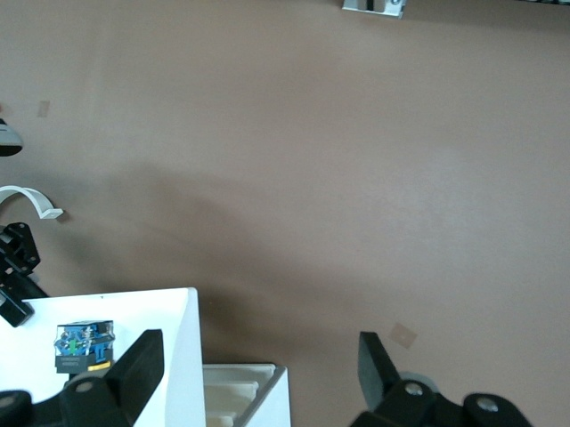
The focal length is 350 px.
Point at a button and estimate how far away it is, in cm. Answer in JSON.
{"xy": [84, 347], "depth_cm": 28.6}
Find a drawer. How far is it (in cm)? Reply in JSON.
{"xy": [133, 321], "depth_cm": 30.5}
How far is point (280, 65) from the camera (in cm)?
51.2
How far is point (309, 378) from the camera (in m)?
0.473
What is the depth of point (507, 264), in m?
0.425
